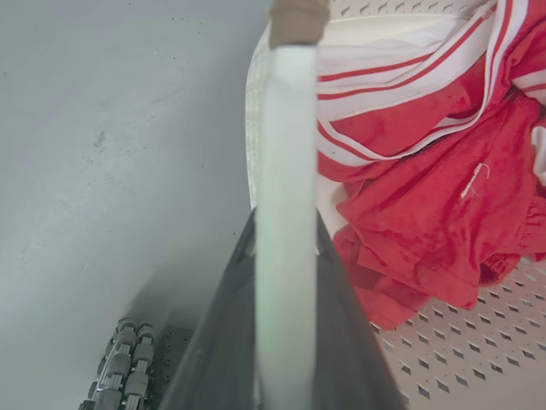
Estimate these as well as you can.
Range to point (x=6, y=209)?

25.1 cm

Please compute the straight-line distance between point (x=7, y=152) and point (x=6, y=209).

4.2 cm

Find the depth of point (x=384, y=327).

24.8 cm

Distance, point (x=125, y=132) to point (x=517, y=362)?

32.3 cm

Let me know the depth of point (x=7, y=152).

23.9 cm

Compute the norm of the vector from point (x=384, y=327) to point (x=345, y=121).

15.4 cm

